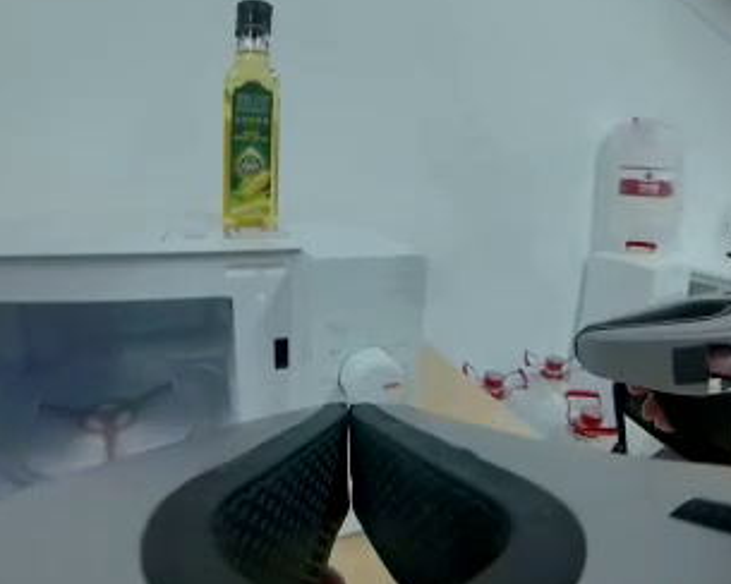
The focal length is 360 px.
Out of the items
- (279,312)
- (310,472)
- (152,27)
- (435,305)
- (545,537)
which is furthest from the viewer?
(435,305)

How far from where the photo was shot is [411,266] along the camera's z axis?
22.9 centimetres

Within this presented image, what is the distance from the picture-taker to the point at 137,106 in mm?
682

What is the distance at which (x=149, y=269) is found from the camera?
194mm

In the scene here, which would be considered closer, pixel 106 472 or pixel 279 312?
pixel 106 472

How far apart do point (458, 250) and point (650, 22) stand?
1.51 meters

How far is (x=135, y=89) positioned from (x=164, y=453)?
919 mm

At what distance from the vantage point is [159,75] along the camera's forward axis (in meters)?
0.68

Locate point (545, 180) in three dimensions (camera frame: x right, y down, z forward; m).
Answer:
(0.609, -0.358, 1.113)

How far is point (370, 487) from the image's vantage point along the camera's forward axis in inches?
4.02

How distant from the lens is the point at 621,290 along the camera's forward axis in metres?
1.13

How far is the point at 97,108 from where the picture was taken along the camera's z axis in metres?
0.65

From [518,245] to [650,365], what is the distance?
3.476ft

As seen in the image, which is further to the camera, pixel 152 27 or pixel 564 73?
pixel 564 73

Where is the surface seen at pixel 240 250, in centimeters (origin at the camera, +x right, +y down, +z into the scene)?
(-7.6, -2.5, 21.2)

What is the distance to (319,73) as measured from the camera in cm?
79.7

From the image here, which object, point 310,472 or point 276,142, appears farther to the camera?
point 276,142

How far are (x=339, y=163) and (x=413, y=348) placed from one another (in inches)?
29.00

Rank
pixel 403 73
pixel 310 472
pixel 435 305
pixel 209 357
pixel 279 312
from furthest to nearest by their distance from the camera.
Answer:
pixel 435 305 → pixel 403 73 → pixel 209 357 → pixel 279 312 → pixel 310 472

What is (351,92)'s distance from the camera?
83.6cm

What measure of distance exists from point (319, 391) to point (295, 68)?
2.737 feet

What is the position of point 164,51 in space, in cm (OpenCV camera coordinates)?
(-47.8, -55.9, 66.1)

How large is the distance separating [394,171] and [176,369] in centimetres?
72.9
